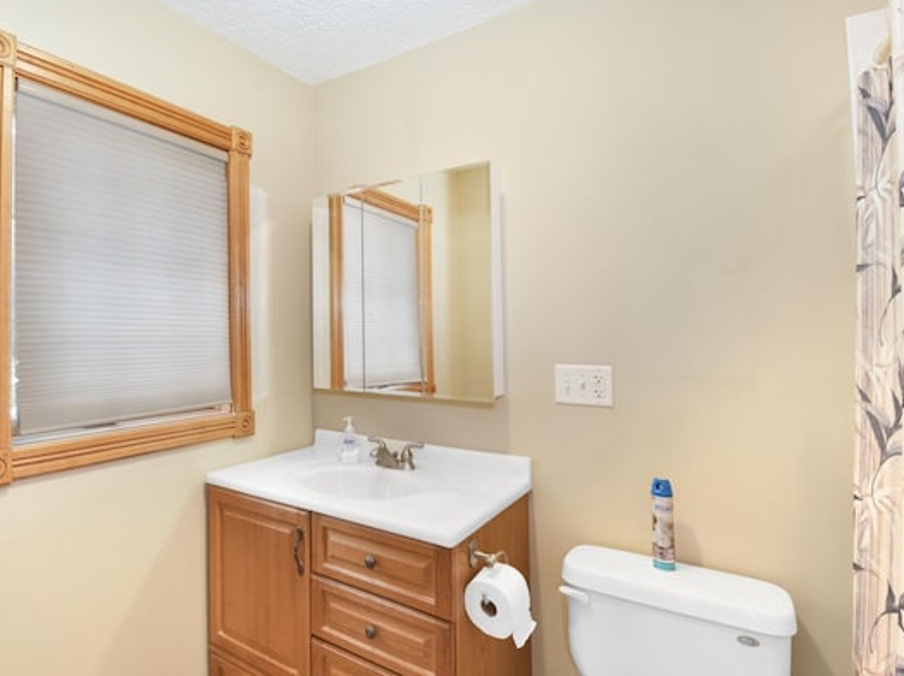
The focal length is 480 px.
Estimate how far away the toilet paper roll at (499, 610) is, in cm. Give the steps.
Opposite edges: (499, 562), (499, 640)
Physical size ~ 18.1 cm
Size in pixels = 640 - 562 = 78 px
Depth = focal length * physical size / size in pixels = 480 * 18.1 / 78 = 111.4 cm
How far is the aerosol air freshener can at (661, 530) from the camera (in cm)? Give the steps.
Opposite edges: (660, 478), (664, 570)
Physical size ~ 24.4 cm
Size in pixels = sqrt((664 - 660)**2 + (570 - 478)**2) = 92 px
Depth = focal length * physical size / size in pixels = 480 * 24.4 / 92 = 127.3 cm
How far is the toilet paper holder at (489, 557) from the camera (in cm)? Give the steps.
Opposite edges: (468, 554), (506, 554)
Physical size ~ 9.7 cm
Size in pixels = 506 - 468 = 38 px
Depth = focal length * physical size / size in pixels = 480 * 9.7 / 38 = 122.5 cm
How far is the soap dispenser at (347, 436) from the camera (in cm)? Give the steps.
Opposite edges: (351, 416), (348, 462)
Physical size ~ 17.6 cm
Size in pixels = sqrt((351 - 348)**2 + (462 - 416)**2) = 46 px
Depth = focal length * physical size / size in pixels = 480 * 17.6 / 46 = 183.7 cm
